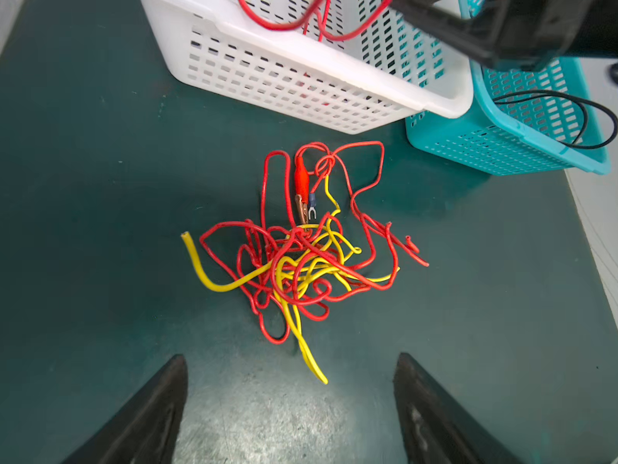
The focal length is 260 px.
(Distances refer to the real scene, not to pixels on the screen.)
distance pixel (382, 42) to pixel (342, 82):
14.5 centimetres
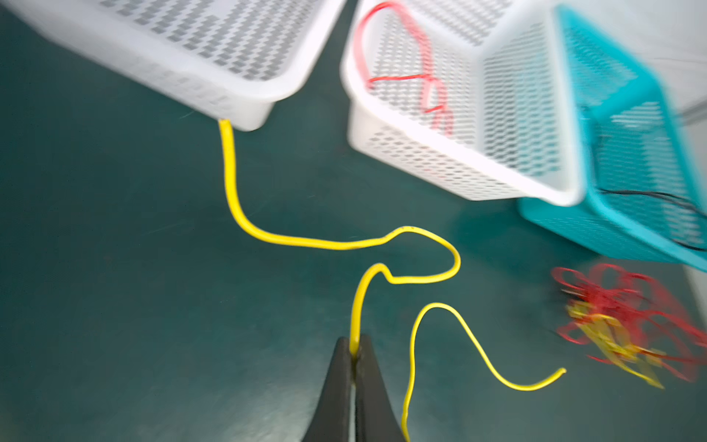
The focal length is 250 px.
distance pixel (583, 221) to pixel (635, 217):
19.3 centimetres
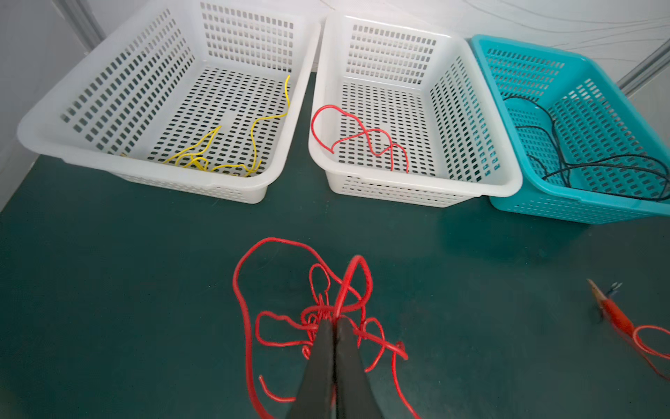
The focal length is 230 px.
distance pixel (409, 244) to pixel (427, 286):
5.6 centimetres
